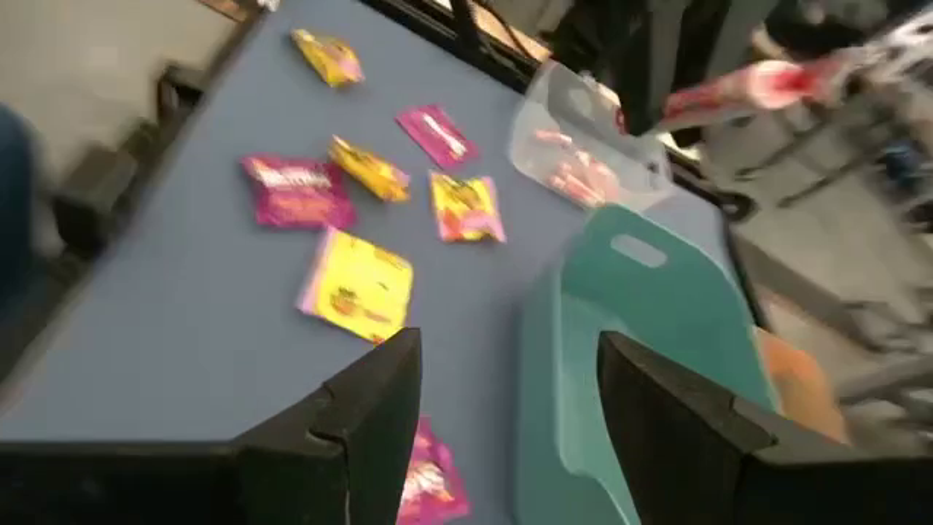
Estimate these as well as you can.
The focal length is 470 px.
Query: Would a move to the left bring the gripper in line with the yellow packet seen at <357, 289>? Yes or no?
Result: Yes
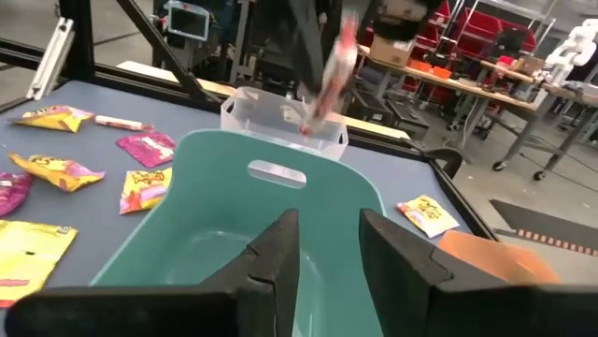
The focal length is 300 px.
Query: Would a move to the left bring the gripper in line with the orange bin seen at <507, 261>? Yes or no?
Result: No
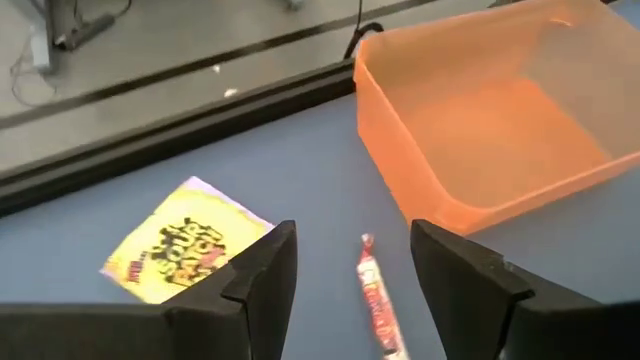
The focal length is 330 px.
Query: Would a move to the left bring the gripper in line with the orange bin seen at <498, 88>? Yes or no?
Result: No
